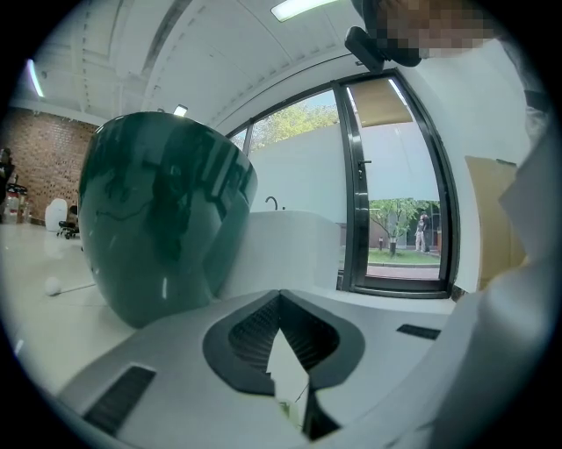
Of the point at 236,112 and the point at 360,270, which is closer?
the point at 360,270

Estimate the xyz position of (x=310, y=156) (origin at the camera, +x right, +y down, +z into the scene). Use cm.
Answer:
(40.1, -91.9, 170.8)

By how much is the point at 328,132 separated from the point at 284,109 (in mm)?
1273

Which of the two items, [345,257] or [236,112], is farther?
[236,112]

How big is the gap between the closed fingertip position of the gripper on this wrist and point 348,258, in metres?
1.523

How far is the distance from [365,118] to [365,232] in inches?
61.56

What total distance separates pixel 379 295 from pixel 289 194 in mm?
1747

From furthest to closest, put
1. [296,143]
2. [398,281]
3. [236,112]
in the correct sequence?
1. [236,112]
2. [296,143]
3. [398,281]

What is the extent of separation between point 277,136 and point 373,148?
1.569m

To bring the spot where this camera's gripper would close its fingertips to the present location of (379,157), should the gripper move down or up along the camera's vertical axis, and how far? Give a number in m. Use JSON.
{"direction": "up", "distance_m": 0.831}

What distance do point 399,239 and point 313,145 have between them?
5.403ft

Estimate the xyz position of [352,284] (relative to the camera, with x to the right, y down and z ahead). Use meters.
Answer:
(0.885, 0.777, 1.451)

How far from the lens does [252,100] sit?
2198mm

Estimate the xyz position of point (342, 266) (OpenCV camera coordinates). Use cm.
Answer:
(71.0, 51.4, 143.7)

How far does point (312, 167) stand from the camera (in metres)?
1.678

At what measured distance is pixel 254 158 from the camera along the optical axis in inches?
91.17

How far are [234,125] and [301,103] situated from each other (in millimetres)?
1936

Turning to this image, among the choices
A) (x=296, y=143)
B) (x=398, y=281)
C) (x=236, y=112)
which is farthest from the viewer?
(x=236, y=112)

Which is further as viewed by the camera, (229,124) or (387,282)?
(229,124)

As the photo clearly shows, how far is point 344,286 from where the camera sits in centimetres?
140.9

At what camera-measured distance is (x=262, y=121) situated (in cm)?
239.9

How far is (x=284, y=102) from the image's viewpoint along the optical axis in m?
2.162

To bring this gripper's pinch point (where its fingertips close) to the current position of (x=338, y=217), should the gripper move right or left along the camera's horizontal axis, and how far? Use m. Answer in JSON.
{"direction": "right", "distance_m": 0.642}

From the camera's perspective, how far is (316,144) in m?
1.681

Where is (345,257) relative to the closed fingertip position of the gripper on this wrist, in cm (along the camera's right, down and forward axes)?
(72.1, 34.6, 129.1)

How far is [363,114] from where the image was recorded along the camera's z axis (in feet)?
4.521

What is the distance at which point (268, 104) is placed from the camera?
2332 millimetres
